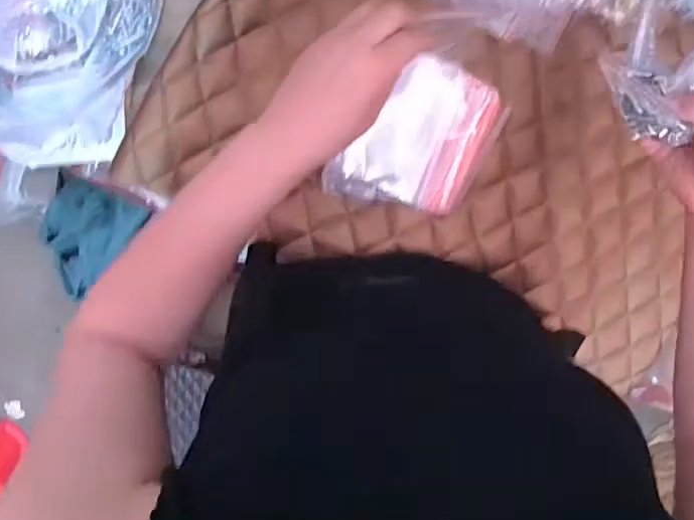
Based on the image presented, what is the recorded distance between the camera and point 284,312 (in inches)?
18.03

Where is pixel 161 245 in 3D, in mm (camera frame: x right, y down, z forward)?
(-116, -9, 371)

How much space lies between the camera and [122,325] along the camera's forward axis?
0.363m

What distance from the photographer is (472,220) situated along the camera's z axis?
23.91 inches

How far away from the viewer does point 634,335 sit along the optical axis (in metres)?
0.650

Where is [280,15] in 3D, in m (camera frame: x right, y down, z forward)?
(-0.073, -0.228, 0.558)

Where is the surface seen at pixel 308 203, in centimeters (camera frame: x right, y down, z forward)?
(-3.9, -5.4, 60.4)

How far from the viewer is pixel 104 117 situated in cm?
55.1

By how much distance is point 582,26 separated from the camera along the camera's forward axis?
21.06 inches

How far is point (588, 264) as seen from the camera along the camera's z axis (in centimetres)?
63.4

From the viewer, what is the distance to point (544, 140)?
0.598 meters

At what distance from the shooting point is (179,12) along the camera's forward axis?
58.3 centimetres

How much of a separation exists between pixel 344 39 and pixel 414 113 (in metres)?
0.168
